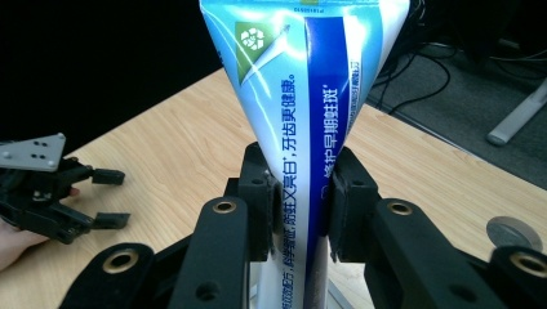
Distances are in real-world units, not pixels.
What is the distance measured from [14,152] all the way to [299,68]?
0.34 metres

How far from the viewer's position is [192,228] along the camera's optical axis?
1.161 feet

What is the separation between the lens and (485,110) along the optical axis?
4.184 feet

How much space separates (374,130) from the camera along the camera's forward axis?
427 mm

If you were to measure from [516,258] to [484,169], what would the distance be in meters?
0.38

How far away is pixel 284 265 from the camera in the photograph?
0.304 ft

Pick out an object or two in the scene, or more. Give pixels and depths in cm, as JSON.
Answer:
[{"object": "tube", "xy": [303, 108], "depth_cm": 7.6}]

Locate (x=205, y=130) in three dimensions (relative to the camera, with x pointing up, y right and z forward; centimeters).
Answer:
(4.2, -11.2, 47.2)

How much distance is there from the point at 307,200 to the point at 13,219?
1.160 feet

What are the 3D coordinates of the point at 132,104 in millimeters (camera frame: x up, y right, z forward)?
(121, -334, 665)

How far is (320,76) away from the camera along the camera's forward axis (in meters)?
0.07

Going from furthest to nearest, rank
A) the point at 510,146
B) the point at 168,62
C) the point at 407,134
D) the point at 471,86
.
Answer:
the point at 471,86, the point at 510,146, the point at 168,62, the point at 407,134

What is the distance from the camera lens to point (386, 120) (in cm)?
43.7

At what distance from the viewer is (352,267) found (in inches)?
11.85

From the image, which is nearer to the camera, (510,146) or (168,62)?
(168,62)

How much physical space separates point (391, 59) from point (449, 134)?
0.57 m

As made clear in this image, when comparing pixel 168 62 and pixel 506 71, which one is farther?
pixel 506 71

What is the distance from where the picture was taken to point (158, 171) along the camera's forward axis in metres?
0.42
